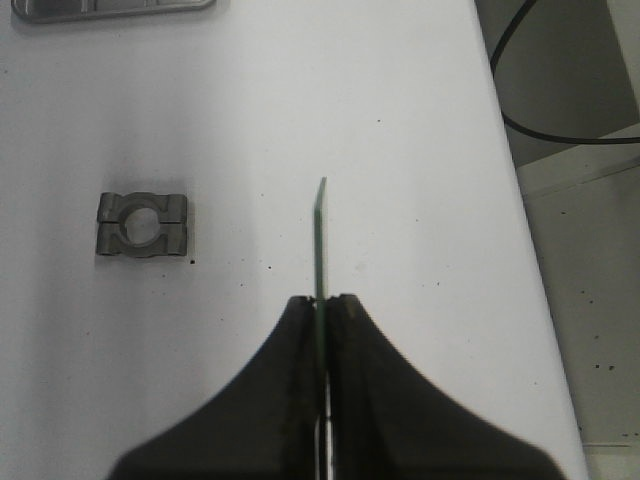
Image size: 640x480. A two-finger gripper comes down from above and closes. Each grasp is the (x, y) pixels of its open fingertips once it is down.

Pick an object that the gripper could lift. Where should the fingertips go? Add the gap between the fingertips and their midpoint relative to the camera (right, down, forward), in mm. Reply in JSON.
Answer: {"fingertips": [[141, 276], [150, 179]], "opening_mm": 64, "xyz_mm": [-112, 5, 318]}

